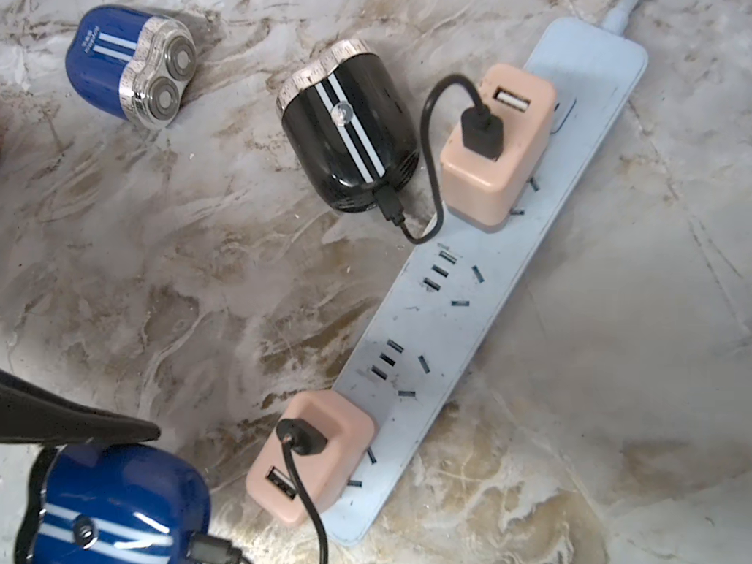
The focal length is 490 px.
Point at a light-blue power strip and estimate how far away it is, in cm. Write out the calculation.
Location: (459, 275)
Edge pixels: (414, 248), (504, 302)
Span in the image = √((504 - 414)² + (302 - 248)²) = 105 px
Real span ≈ 4.3 cm
Depth = focal length · real span / span in the image = 490 · 4.3 / 105 = 20.1 cm
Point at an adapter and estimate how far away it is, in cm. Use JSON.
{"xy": [484, 180], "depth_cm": 16.3}
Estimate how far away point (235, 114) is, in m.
0.278
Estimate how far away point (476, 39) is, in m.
0.248
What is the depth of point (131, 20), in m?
0.264
